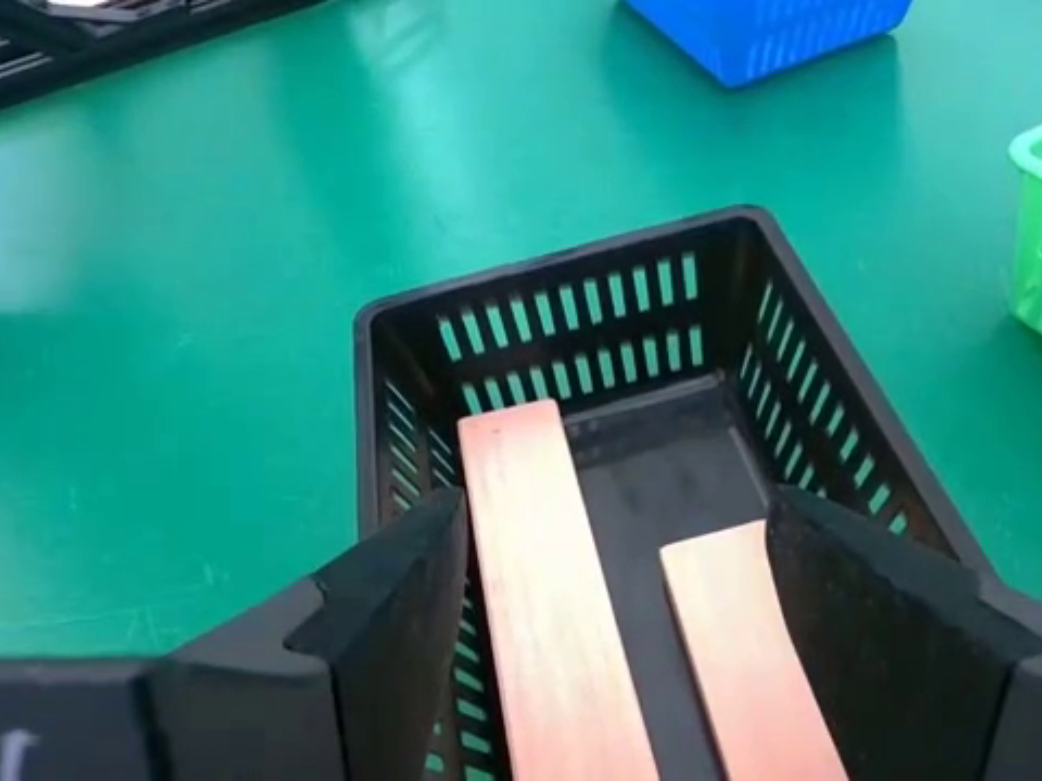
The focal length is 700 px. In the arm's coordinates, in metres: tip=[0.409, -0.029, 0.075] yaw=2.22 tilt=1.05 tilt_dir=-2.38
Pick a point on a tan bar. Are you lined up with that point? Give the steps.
Tan bar: pixel (543, 597)
Spot straight below the gripper: (652, 665)
Gap right in the image ≈ -0.022 m
Gap up in the image ≈ 0.012 m
Image right, in the arm's axes = (cos(yaw), sin(yaw)) = (cos(2.22), sin(2.22)) = (-0.605, 0.797)
Image up, in the arm's axes = (-sin(yaw), cos(yaw)) = (-0.797, -0.605)
Move = gap right * image right + gap up * image up = -0.022 * (-0.605, 0.797) + 0.012 * (-0.797, -0.605) = (0.004, -0.025) m
Target = tip + move = (0.409, -0.029) + (0.004, -0.025) = (0.413, -0.054) m
Length of the move = sqrt(0.004^2 + (-0.025)^2) = 0.025 m
Lined up (within 0.02 m)? 0.025 >= 0.02, so no
